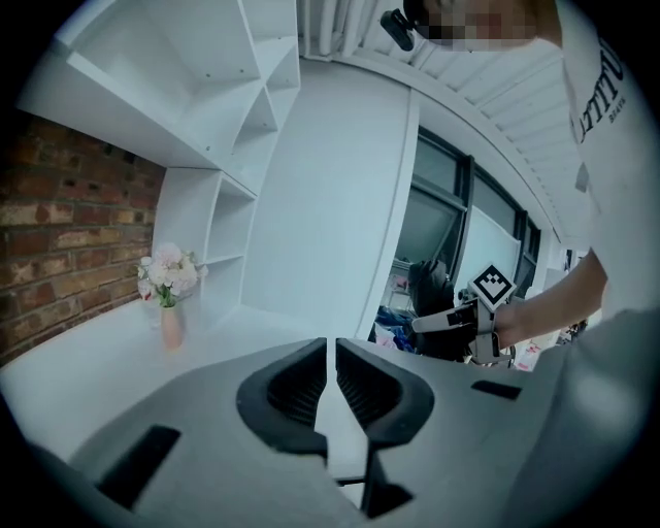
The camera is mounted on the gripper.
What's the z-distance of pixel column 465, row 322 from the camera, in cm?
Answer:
18.2cm
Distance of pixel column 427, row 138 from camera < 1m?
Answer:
No
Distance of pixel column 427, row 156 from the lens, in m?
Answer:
1.379m
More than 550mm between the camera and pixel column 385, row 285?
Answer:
Yes
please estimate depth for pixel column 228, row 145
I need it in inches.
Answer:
12.1in
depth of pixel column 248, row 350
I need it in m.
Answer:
0.419m
